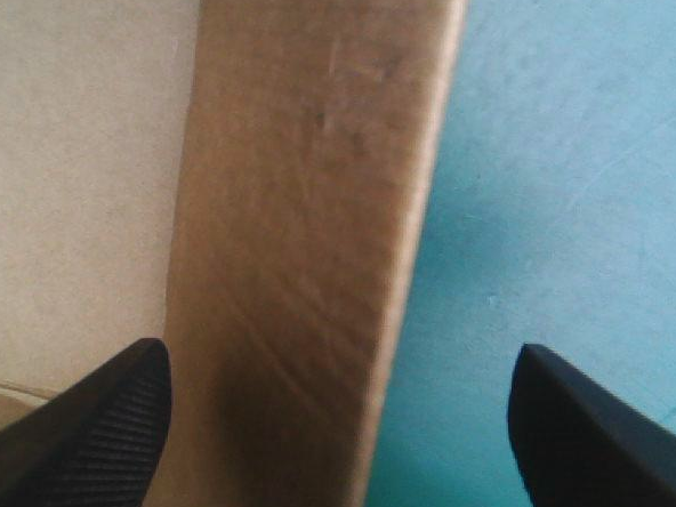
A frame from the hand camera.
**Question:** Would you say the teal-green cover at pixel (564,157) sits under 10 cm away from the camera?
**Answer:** no

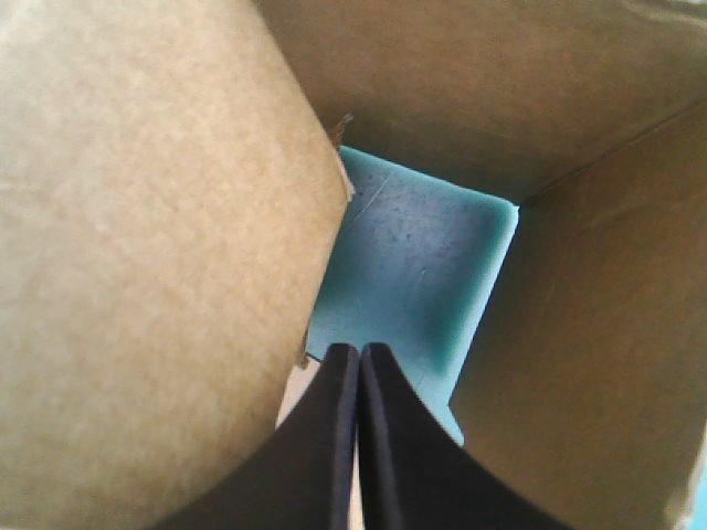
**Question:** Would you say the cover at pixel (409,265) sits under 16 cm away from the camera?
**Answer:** no

